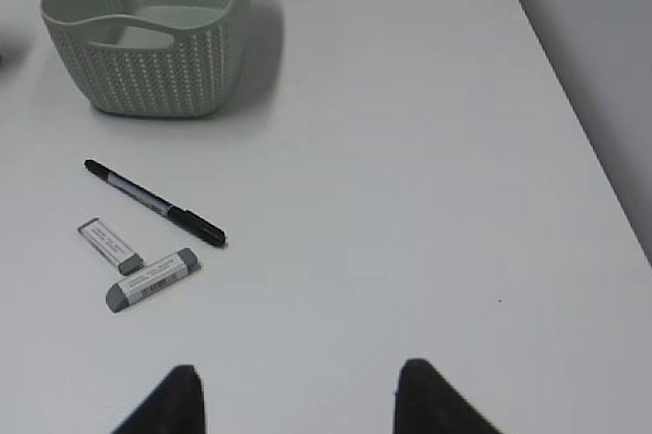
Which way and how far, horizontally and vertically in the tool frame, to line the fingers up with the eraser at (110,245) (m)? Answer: 0.128 m to the left, then 0.083 m down.
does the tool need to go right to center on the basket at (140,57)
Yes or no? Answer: No.
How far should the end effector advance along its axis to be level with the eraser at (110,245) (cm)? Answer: Approximately 30.2 cm.
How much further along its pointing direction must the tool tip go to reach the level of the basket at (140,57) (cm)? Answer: Approximately 39.7 cm.
